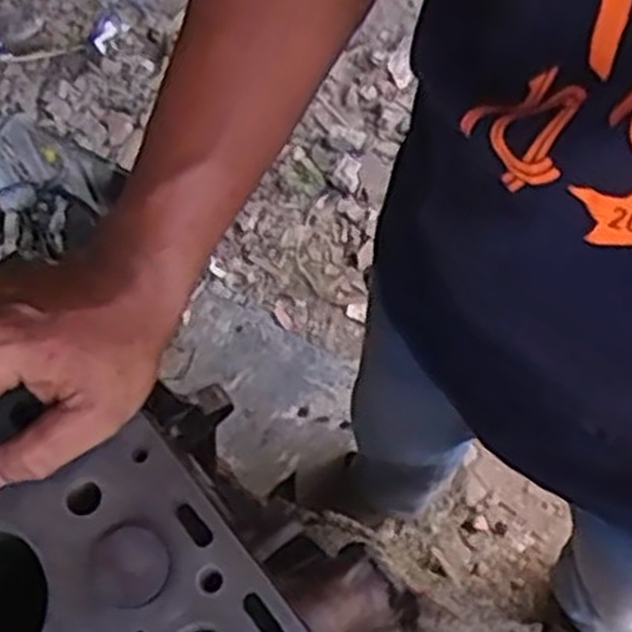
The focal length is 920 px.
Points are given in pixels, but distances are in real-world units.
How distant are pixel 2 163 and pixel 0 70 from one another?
1.537 feet

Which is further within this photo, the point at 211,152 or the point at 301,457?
the point at 301,457

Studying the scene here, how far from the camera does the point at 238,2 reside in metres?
0.448

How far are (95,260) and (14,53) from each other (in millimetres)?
1890

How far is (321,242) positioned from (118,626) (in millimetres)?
1439

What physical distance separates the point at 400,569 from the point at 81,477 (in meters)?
0.680

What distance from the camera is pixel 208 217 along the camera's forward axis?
452 mm

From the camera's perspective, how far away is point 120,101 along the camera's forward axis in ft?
6.772

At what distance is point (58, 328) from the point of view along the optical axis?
1.323 feet

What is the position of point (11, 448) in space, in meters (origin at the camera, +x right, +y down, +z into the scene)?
(-0.137, 0.059, 0.401)

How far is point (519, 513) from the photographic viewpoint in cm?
143.7

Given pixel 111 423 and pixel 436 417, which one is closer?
pixel 111 423

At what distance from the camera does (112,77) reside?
2083 millimetres

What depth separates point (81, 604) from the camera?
1.310ft

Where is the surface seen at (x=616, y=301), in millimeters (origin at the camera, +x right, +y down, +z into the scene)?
(108, -4, 342)

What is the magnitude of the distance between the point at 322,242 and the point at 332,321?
0.597 ft

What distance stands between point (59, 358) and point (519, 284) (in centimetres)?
19.5

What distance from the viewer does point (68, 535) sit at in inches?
16.31

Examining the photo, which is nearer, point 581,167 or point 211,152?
point 581,167

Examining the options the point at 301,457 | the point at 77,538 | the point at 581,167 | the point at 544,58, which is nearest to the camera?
the point at 581,167

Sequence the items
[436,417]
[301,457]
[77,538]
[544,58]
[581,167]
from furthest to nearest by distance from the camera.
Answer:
[301,457]
[436,417]
[77,538]
[544,58]
[581,167]

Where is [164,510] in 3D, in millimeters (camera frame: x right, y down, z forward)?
(-71, 91, 418)

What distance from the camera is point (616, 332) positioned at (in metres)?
0.359
